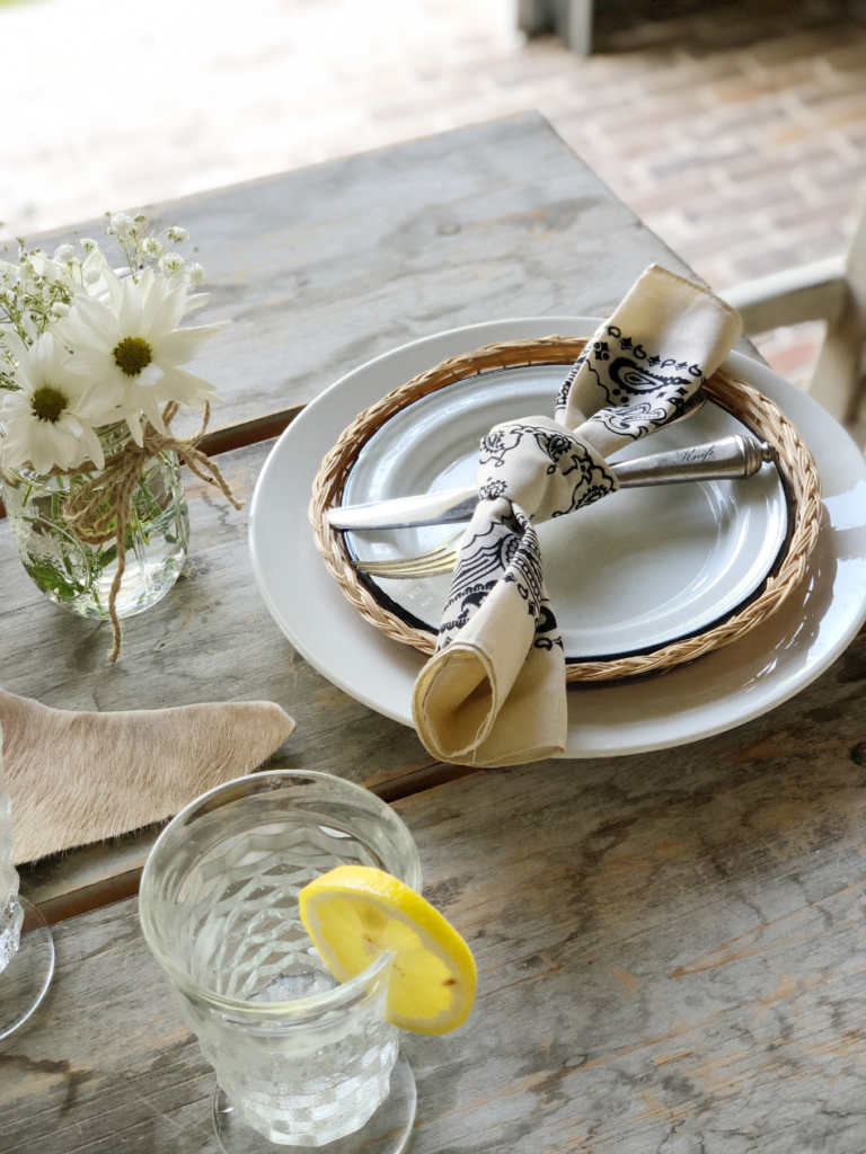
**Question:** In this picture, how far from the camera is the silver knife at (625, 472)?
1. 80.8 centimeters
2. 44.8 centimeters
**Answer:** 1.

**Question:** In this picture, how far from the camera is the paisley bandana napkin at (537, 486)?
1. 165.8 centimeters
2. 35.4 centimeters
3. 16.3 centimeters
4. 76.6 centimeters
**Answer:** 4.

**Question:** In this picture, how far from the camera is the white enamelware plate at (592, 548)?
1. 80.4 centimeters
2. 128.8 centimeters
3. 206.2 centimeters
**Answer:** 1.

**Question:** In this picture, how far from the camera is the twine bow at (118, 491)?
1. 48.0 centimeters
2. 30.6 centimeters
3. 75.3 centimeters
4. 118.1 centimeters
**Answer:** 3.

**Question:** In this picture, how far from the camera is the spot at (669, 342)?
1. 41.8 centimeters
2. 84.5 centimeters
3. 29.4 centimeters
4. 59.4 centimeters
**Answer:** 2.

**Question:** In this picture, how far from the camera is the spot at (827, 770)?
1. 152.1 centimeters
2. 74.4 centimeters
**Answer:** 2.

